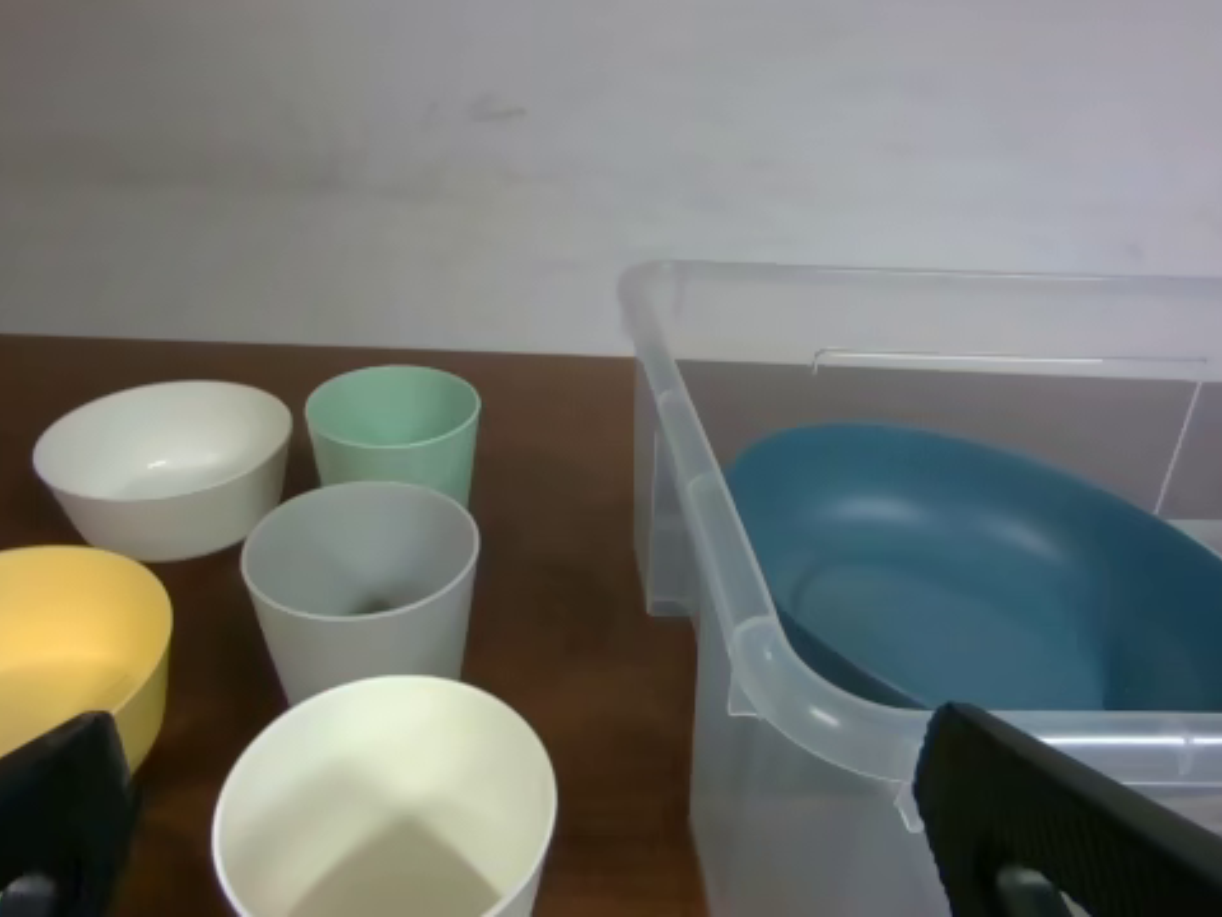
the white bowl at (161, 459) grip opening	11.3 centimeters.
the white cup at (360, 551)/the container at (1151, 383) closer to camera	The white cup.
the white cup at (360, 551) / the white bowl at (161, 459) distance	20.0 centimeters.
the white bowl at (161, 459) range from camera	45.2 centimeters.
